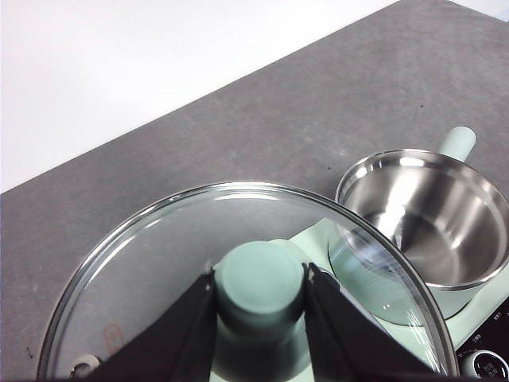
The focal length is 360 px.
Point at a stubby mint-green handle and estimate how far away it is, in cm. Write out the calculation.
Pixel: (455, 143)
Edge pixels: (446, 136), (471, 149)
Span in pixels = √((471 − 446)² + (149 − 136)²) = 28 px
Physical span ≈ 3.2 cm
Distance = focal length × physical span ÷ span in pixels = 360 × 3.2 ÷ 28 = 41.1 cm
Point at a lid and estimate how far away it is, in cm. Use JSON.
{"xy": [160, 263], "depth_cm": 16.6}
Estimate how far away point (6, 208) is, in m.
0.552
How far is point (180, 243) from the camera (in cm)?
17.3
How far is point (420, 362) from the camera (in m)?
0.070
